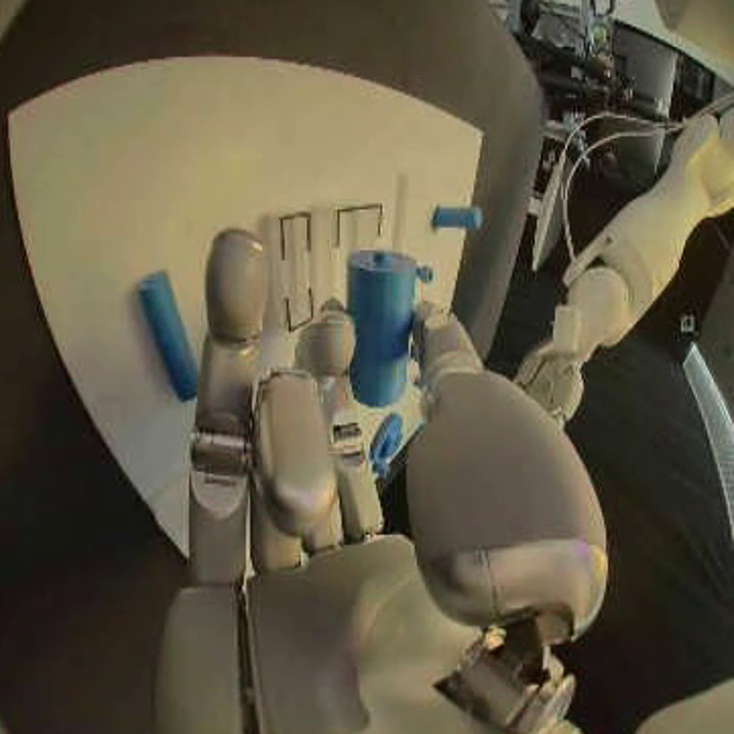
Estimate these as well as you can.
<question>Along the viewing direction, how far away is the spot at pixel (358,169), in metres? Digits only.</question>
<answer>0.17</answer>
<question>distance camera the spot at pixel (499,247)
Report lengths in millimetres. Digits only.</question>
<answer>467</answer>
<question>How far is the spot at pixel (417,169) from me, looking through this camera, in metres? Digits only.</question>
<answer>0.21</answer>
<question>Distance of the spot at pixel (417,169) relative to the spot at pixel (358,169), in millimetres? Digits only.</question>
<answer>70</answer>
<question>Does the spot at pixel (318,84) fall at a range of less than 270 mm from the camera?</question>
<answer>Yes</answer>
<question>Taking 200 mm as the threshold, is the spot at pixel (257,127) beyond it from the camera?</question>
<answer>No</answer>
